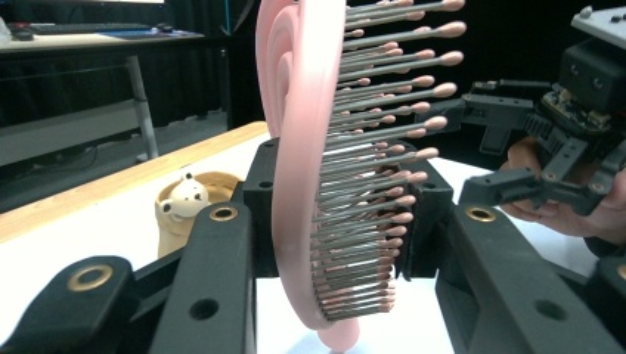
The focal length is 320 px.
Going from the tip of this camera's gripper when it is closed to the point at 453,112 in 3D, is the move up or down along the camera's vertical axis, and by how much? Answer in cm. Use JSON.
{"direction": "up", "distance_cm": 5.2}

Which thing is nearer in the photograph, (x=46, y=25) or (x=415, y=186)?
(x=415, y=186)

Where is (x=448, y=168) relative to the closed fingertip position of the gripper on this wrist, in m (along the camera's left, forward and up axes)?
(-0.202, 0.391, 0.015)

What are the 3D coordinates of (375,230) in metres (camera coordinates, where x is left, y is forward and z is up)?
(-0.018, 0.092, -0.015)

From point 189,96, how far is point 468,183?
2409mm

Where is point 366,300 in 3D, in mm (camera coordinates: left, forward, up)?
(-17, 100, -38)

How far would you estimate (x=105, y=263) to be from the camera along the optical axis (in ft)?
0.20

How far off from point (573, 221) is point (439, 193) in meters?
0.26

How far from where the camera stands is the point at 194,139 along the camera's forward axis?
2151 mm

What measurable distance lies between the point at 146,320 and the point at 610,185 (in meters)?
0.24

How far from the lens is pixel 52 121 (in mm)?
1414

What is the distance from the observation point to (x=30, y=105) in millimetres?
1380

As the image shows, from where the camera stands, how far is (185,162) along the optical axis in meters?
0.51

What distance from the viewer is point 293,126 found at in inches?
2.58

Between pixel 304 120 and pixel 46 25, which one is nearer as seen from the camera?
pixel 304 120

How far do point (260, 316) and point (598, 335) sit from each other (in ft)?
0.79

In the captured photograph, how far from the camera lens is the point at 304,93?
0.06 metres

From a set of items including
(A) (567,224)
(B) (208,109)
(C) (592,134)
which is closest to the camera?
(C) (592,134)

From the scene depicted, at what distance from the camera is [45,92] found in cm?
140.6

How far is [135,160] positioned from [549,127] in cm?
206.8

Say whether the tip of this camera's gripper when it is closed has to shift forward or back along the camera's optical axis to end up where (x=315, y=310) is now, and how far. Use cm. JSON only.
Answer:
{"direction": "back", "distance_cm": 2.4}

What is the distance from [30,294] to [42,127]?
1.51 meters

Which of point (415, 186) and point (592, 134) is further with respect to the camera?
point (592, 134)

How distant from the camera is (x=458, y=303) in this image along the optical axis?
77 mm

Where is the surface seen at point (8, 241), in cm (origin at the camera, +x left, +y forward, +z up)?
(30.5, 31.8, -6.4)

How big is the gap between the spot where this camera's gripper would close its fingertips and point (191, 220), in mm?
166

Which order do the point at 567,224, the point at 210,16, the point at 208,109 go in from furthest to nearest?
the point at 208,109
the point at 210,16
the point at 567,224
